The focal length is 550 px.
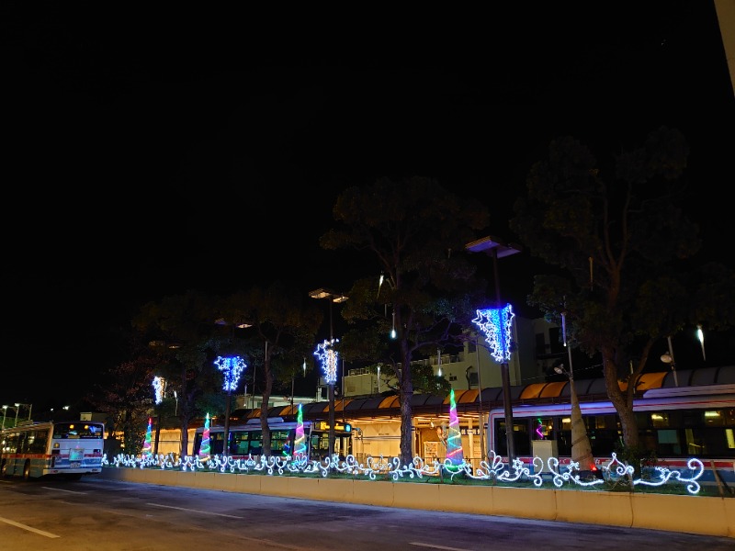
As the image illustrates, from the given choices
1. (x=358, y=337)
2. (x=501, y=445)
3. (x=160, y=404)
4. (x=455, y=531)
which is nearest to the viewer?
(x=455, y=531)

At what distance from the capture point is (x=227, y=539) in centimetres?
908

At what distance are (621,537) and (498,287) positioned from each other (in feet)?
24.6

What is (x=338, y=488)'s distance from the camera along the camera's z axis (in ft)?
54.2

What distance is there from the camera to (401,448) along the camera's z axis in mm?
18234

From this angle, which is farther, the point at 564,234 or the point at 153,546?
the point at 564,234

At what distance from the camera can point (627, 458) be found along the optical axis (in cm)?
1238

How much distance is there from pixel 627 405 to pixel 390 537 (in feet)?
24.9

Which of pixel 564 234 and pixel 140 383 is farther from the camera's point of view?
pixel 140 383

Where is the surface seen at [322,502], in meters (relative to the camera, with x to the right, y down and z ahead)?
(-1.33, 6.65, 16.11)

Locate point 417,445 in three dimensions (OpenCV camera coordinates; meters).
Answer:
(3.53, 12.03, 38.91)

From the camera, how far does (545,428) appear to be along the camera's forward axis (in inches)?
774

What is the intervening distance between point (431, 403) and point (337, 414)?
22.1 ft

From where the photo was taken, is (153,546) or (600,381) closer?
(153,546)

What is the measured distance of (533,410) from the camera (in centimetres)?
2017

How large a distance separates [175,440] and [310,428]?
26819mm

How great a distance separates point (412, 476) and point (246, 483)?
677 centimetres

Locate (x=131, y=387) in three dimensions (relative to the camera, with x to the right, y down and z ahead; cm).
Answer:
(-1476, 705, 3453)

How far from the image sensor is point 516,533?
997 centimetres

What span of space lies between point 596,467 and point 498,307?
4.82 m

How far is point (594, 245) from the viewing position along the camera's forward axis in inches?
551

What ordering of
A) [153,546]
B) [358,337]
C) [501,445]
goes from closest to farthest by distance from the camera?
[153,546] < [358,337] < [501,445]

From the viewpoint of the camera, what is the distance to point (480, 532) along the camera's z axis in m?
10.1
